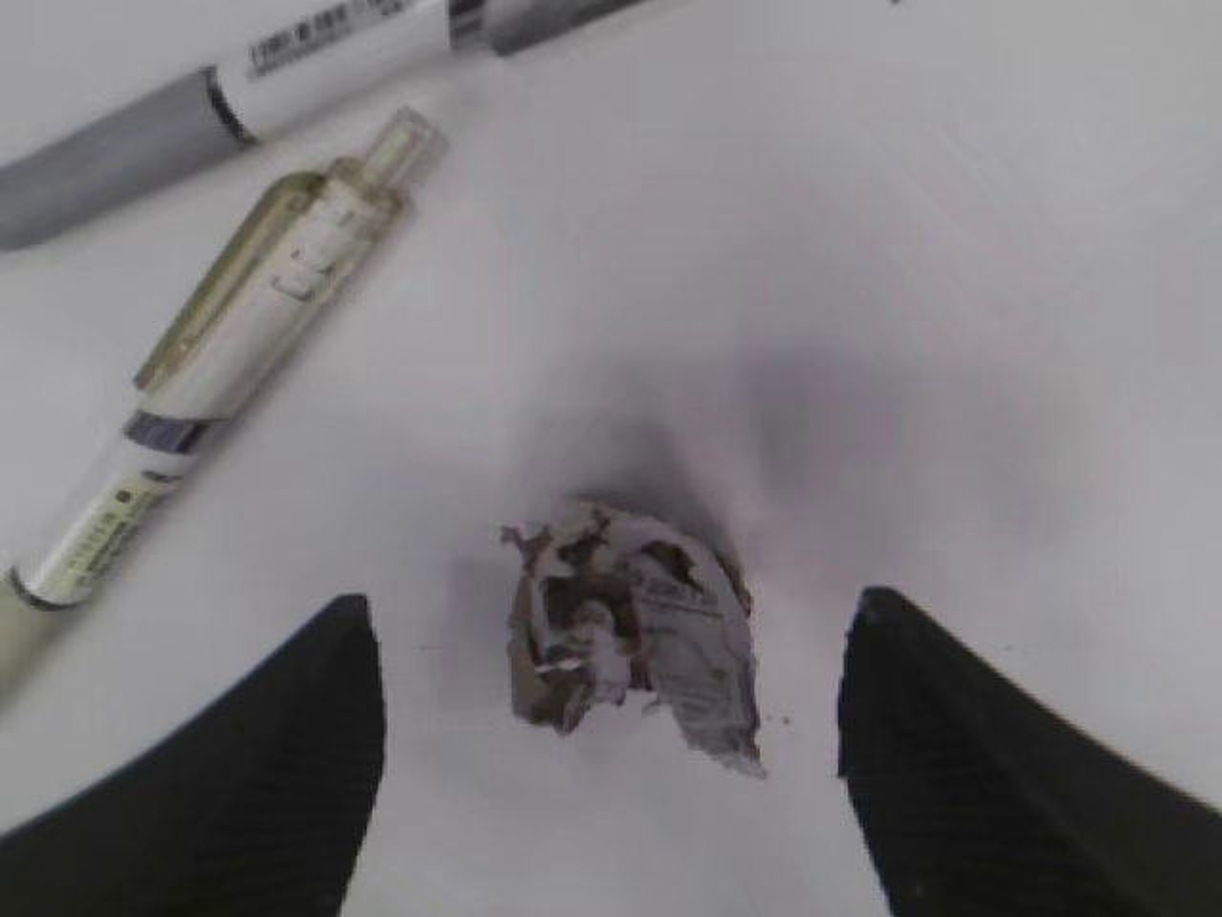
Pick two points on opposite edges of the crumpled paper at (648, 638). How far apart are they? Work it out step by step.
Actual size: about 3.6 cm
Edge pixels: (508, 645), (752, 634)
Size in the image = sqrt((752 - 508)^2 + (645 - 634)^2) = 244 px
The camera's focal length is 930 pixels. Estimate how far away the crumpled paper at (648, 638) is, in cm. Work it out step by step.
Depth = focal length * actual size / size in the image = 930 * 3.6 / 244 = 13.7 cm
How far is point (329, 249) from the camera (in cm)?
13.3
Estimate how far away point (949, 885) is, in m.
0.088
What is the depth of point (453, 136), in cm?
13.6
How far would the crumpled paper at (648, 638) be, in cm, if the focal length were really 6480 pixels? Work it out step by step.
Depth = focal length * actual size / size in the image = 6480 * 3.6 / 244 = 95.6 cm
